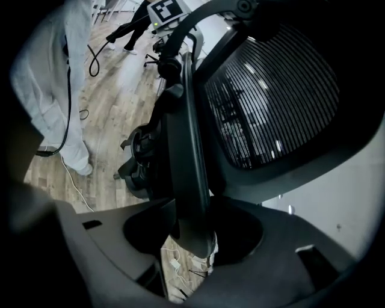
point (125,82) distance from lens = 91.0 cm
distance from point (125,82) to point (118,179) = 130.0 cm
point (113,160) camera depth = 72.0 cm
point (133,197) depth = 78.7 cm
lens-to-point (118,179) distance = 71.7 cm
distance from camera to point (140,79) = 111.5 cm
estimated depth of point (118,156) = 77.5 cm
spatial distance point (148,93) to point (113,160) = 114.2 cm
